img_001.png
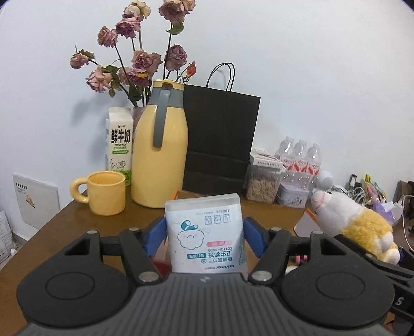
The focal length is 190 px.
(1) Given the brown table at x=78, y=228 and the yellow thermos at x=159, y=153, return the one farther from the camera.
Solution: The yellow thermos.
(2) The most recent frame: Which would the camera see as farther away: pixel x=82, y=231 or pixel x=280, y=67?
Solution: Pixel x=280, y=67.
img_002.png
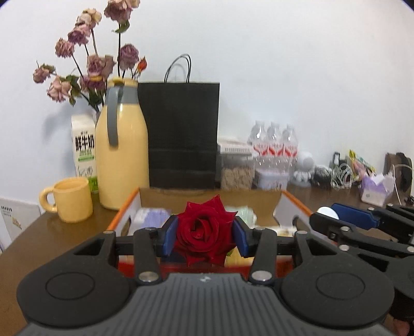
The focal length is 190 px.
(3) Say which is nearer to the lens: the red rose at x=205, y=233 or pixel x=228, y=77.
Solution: The red rose at x=205, y=233.
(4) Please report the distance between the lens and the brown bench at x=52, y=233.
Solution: About 29.5 centimetres.
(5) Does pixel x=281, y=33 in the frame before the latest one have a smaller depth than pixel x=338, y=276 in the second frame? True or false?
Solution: False.
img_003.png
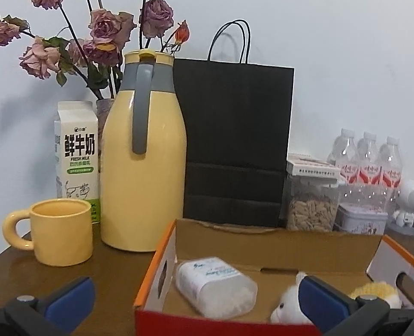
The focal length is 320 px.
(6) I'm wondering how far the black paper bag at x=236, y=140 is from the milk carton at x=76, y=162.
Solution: About 29.7 centimetres.
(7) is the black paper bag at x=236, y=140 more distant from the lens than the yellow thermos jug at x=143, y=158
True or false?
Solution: True.
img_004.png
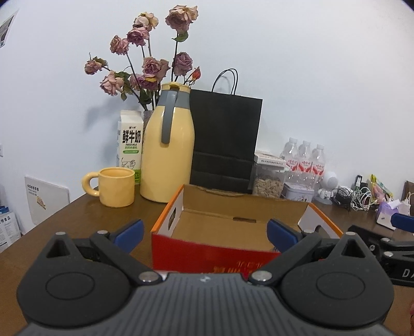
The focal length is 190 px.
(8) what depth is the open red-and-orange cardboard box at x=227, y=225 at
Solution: About 43.2 centimetres.
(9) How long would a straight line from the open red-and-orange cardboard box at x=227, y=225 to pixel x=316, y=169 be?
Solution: About 46.1 centimetres.
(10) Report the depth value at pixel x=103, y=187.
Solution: About 41.0 centimetres.
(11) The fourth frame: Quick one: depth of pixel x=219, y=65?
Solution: About 64.3 centimetres.
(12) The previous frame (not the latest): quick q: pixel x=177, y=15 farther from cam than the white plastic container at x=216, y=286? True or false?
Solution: True.
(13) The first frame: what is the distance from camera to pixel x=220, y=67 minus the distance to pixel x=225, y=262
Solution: About 47.7 centimetres.
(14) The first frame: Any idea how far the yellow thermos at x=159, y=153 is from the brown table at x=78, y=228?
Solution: About 24.7 centimetres.
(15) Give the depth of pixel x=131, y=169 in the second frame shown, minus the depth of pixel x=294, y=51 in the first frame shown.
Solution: -15.4 centimetres.
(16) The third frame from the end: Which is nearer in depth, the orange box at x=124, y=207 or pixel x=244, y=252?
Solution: Pixel x=244, y=252.
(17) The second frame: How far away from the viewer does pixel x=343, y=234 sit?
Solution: About 12.0 centimetres.
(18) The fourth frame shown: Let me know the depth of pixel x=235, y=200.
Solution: About 45.1 centimetres.
